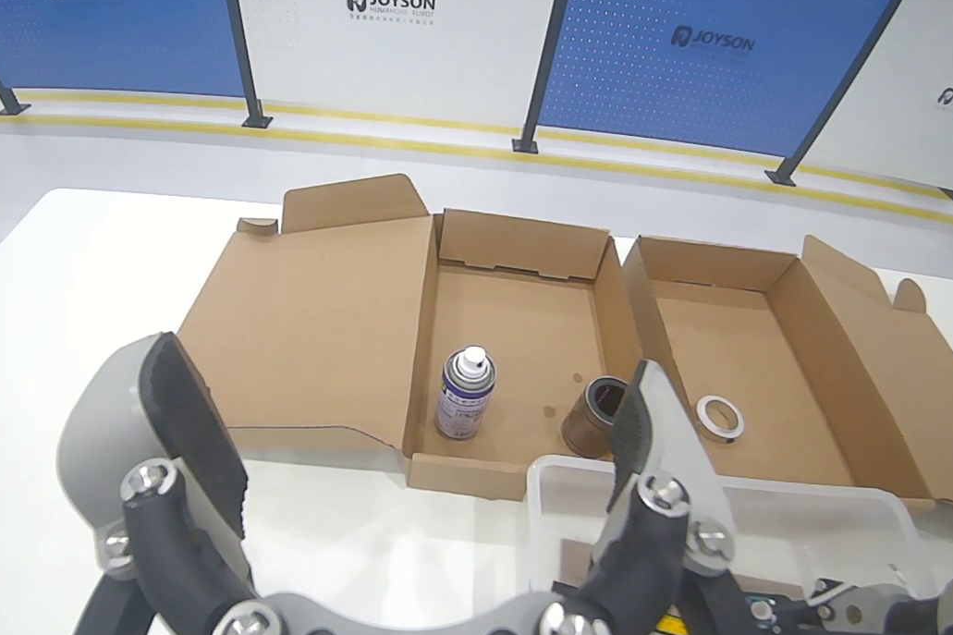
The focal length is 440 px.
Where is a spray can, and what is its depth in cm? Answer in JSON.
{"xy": [467, 382], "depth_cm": 35.3}
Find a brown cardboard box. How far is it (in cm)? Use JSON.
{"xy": [849, 389], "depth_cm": 44.2}
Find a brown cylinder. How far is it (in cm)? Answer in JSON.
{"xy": [586, 426], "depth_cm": 39.2}
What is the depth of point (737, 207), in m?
2.153
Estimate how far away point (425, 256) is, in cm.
48.9
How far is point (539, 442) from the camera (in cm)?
42.9
